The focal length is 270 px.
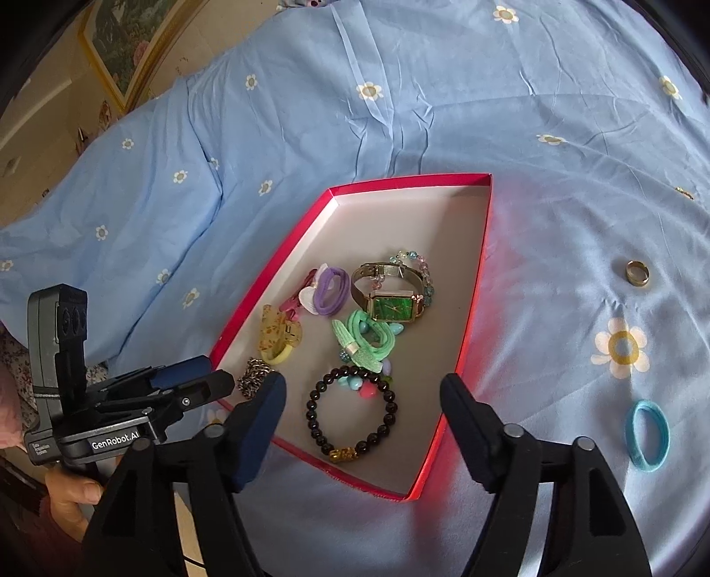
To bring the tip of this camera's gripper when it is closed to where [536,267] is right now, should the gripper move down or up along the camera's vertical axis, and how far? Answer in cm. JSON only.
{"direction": "up", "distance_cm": 6.5}

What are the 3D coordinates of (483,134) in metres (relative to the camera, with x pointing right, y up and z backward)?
(0.185, 0.257, -0.323)

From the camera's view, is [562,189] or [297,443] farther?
[562,189]

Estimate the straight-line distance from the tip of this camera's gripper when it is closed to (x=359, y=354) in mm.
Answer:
43

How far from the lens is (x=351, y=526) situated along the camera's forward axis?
11.8 cm

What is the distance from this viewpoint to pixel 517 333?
155 millimetres

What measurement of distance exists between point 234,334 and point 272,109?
1.800 ft

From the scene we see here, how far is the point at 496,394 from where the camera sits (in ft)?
0.45

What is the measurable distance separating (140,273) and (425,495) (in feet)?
2.46

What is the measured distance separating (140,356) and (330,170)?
1.752ft

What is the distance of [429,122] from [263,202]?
377 millimetres

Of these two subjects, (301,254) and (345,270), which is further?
(301,254)

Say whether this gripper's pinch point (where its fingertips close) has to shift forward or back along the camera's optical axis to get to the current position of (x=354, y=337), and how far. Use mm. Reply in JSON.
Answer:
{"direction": "forward", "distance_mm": 54}

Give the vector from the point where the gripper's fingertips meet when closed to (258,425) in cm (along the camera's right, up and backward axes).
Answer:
(-3.6, -0.4, 4.8)

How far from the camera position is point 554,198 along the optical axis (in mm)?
206

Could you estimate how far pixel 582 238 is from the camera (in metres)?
0.17

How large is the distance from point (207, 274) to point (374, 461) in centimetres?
46.0

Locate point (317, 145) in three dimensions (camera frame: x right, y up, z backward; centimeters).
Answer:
(-8.9, 32.8, -49.1)

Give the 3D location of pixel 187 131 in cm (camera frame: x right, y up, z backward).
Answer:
(-55.6, 55.7, -61.0)

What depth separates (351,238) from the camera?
0.30m

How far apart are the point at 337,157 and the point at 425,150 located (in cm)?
19.0

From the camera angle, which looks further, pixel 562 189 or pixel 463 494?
pixel 562 189

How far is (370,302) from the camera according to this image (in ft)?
0.62

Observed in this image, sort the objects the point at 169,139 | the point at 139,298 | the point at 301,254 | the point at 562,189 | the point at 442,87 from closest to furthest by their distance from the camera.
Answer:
the point at 562,189 < the point at 301,254 < the point at 442,87 < the point at 139,298 < the point at 169,139

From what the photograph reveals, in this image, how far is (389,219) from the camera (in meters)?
0.29

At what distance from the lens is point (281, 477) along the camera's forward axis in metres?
0.16

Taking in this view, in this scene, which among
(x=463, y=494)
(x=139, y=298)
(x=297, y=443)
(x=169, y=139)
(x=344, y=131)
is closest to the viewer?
(x=463, y=494)
